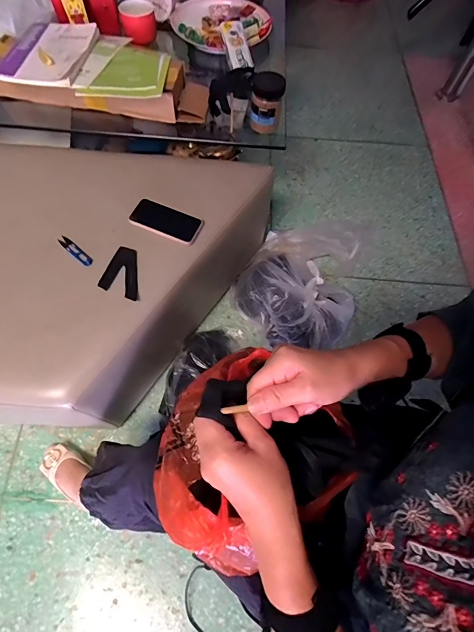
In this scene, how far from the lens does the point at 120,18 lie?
1016mm

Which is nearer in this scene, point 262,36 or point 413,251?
point 262,36

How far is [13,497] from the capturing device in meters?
0.856

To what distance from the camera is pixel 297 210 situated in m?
1.386

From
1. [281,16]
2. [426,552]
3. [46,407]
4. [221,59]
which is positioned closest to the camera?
[426,552]

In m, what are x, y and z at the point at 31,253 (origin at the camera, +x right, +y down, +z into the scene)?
(-0.452, -0.137, 0.757)

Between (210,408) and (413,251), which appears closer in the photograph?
(210,408)

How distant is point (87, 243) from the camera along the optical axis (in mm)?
760

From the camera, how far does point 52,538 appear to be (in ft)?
2.701

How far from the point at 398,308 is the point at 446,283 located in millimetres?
219

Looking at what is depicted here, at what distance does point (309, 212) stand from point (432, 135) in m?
1.091

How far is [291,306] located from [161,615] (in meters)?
0.775

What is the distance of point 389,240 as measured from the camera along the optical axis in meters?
1.365

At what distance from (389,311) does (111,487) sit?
3.299ft

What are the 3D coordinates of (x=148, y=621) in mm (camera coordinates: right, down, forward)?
(-197, 677, 762)

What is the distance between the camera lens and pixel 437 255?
1317 millimetres

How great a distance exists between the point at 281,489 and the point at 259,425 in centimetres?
5.6

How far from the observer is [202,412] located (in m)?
0.301

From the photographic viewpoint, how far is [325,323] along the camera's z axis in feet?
3.171

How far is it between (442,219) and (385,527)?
147.8cm

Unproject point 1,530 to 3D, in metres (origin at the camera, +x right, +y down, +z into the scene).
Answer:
(-0.566, 0.516, 0.828)

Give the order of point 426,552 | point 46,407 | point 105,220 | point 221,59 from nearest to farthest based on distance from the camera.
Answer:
point 426,552, point 46,407, point 105,220, point 221,59

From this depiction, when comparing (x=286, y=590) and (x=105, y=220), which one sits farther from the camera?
(x=105, y=220)
